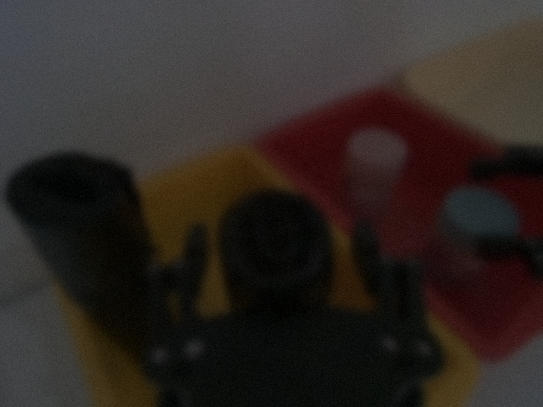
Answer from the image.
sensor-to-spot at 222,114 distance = 28.1 centimetres
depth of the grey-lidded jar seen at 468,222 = 23.1 centimetres
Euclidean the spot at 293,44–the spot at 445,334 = 24.6 centimetres
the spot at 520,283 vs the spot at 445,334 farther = The spot at 520,283
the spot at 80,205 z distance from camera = 13.4 centimetres
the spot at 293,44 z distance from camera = 28.5 centimetres
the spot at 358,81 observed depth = 37.0 centimetres
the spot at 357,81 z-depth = 36.9 centimetres
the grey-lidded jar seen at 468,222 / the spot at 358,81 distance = 20.8 centimetres
